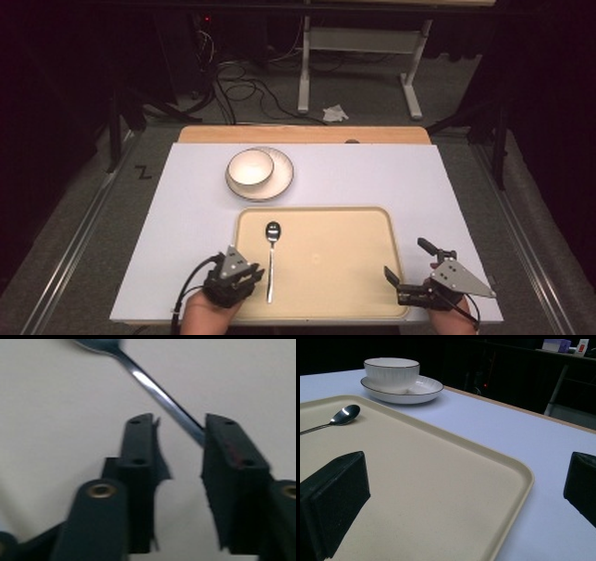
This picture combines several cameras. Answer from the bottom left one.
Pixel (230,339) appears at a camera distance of 18 cm.
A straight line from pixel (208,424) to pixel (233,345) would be 10 cm long.
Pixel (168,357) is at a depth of 17 cm.
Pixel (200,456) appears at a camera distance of 15 cm.
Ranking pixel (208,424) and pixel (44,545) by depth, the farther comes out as pixel (208,424).
